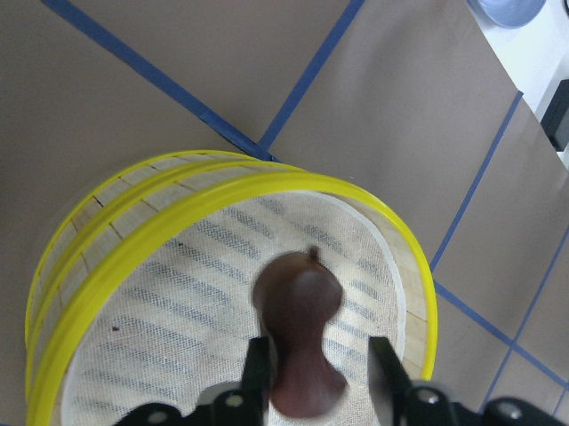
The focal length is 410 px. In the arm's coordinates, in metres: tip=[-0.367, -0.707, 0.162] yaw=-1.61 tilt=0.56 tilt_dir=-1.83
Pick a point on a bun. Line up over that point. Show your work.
Bun: at (297, 319)
Going straight down, the gripper lands at: (317, 360)
Error right in the picture ≈ -0.008 m
Error up in the picture ≈ 0.019 m
Picture right, in the arm's axes = (cos(yaw), sin(yaw)) = (cos(-1.61), sin(-1.61)) = (-0.039, -0.999)
Picture up, in the arm's axes = (-sin(yaw), cos(yaw)) = (0.999, -0.039)
Move = error right × picture right + error up × picture up = -0.008 × (-0.039, -0.999) + 0.019 × (0.999, -0.039) = (0.019, 0.007) m
Target = tip + move = (-0.367, -0.707) + (0.019, 0.007) = (-0.348, -0.700) m
Length of the move = √(0.019² + 0.007²) = 0.02025 m
Lined up already (within 0.02 m)? 0.02025 ≥ 0.02, so no
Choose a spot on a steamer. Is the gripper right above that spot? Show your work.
Steamer: at (222, 190)
Going straight down, the gripper lands at: (317, 360)
Error right in the picture ≈ -0.020 m
Error up in the picture ≈ 0.064 m
Picture right, in the arm's axes = (cos(yaw), sin(yaw)) = (cos(-1.61), sin(-1.61)) = (-0.039, -0.999)
Picture up, in the arm's axes = (-sin(yaw), cos(yaw)) = (0.999, -0.039)
Move = error right × picture right + error up × picture up = -0.020 × (-0.039, -0.999) + 0.064 × (0.999, -0.039) = (0.065, 0.017) m
Target = tip + move = (-0.367, -0.707) + (0.065, 0.017) = (-0.302, -0.690) m
Length of the move = √(0.065² + 0.017²) = 0.067 m
Lined up (within 0.02 m)? 0.067 ≥ 0.02, so no
